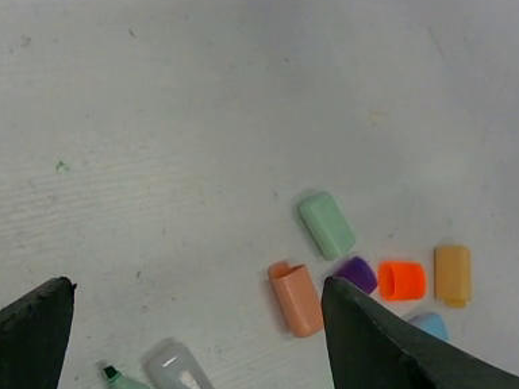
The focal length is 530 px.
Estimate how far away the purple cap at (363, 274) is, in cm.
34.4
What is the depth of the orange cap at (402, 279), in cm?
35.3
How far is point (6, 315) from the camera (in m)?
0.11
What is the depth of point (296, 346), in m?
0.32
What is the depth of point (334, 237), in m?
0.33
